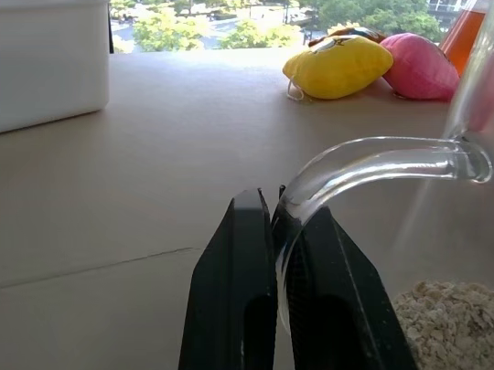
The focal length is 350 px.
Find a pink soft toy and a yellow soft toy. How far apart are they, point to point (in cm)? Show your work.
Pink soft toy: pixel (421, 74), depth ≈ 34.1 cm
Yellow soft toy: pixel (329, 71), depth ≈ 33.5 cm
Difference in the image plane ≈ 9.1 cm
Depth difference = 34.1 − 33.5 = 0.6 cm
Total distance = √(difference in the image plane² + depth difference²) = √(9.1² + 0.6²) = 9.1 cm
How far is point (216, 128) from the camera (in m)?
0.29
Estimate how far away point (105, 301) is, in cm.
14.0
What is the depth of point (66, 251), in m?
0.17
